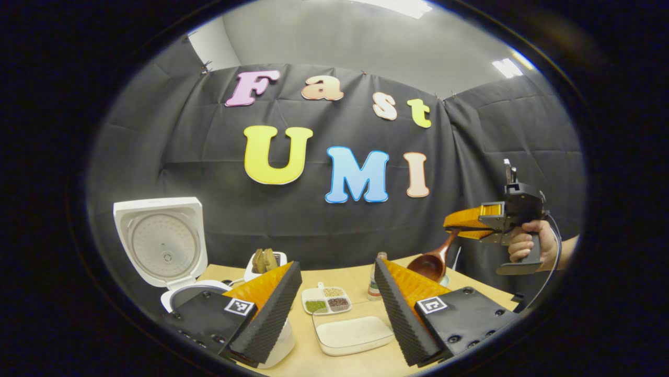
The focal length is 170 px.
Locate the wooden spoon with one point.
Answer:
(433, 262)

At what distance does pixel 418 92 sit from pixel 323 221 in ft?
4.38

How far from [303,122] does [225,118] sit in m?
0.48

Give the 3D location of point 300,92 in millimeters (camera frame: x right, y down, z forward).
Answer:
(-210, -701, 849)

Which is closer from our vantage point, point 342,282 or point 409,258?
point 342,282

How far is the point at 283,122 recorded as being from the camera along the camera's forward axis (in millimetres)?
830

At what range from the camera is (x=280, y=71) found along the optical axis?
814mm

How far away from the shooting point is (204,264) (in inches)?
13.35

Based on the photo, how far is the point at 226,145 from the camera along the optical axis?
0.74 meters

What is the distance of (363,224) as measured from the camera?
0.93 metres

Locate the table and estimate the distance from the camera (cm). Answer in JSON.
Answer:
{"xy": [355, 275], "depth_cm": 73.7}

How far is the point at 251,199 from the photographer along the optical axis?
30.88 inches

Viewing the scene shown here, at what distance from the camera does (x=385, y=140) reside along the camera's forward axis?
3.178 ft

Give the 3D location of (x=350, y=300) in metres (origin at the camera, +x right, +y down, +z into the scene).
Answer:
(0.062, 0.480, 0.521)

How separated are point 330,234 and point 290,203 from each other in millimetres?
289

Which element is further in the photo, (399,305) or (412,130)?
(412,130)

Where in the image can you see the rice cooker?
(172, 293)

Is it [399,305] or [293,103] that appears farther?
[293,103]

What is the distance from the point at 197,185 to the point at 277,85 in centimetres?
83.6

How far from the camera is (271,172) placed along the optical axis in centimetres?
81.2
